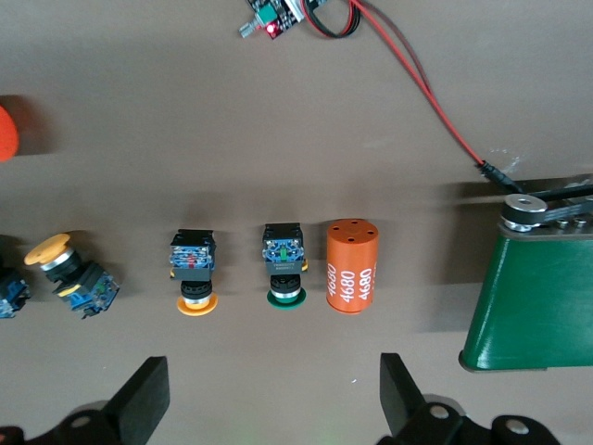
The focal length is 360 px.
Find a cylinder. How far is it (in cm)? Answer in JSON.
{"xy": [353, 238], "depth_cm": 30.5}
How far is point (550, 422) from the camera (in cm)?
52.3
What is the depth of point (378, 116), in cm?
28.7
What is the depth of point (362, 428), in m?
0.513
